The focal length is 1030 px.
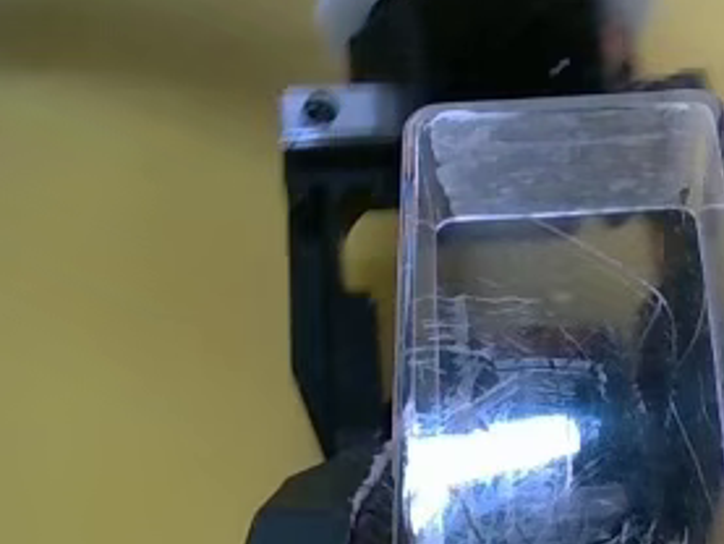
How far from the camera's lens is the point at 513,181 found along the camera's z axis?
119 millimetres

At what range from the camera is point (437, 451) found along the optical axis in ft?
0.322

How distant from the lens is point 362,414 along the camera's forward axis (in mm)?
163

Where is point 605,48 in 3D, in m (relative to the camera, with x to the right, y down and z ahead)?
(0.037, -0.034, 0.158)

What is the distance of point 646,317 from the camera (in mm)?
107

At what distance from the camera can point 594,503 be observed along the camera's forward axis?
0.093m

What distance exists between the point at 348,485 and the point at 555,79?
94 mm

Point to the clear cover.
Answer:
(586, 540)

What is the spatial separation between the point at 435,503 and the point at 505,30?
0.276ft

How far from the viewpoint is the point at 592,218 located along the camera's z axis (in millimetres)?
119

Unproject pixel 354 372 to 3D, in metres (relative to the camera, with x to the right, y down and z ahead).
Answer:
(-0.001, 0.016, 0.167)

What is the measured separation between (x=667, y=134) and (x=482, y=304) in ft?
0.097

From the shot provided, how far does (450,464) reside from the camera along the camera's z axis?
0.097 metres

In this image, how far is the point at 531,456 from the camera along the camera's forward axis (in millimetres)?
97
